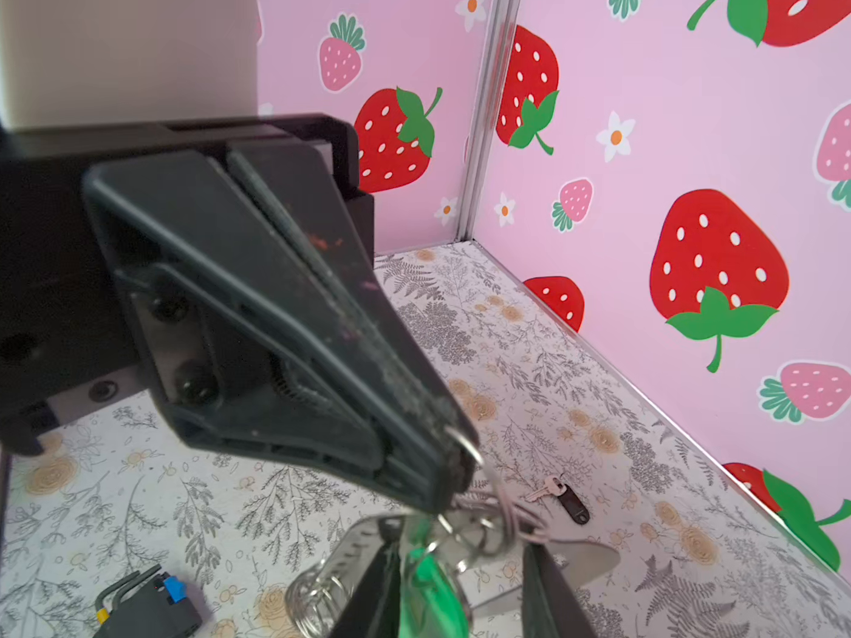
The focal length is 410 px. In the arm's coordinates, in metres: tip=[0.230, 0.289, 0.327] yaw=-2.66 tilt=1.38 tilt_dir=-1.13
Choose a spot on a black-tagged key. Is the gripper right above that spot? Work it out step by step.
Black-tagged key: at (566, 501)
Going straight down, the gripper lands at: (457, 567)
Offset right in the picture ≈ 0.187 m
Offset up in the picture ≈ 0.218 m
Picture right, in the arm's axes = (cos(yaw), sin(yaw)) = (cos(-2.66), sin(-2.66)) = (-0.886, -0.463)
Picture up, in the arm's axes = (-sin(yaw), cos(yaw)) = (0.463, -0.886)
Move = offset right × picture right + offset up × picture up = 0.187 × (-0.886, -0.463) + 0.218 × (0.463, -0.886) = (-0.065, -0.280) m
Goal = tip + move = (0.230, 0.289) + (-0.065, -0.280) = (0.165, 0.009) m
Length of the move = √((-0.065)² + (-0.280)²) = 0.287 m
Lined up (within 0.02 m)? 0.287 ≥ 0.02, so no
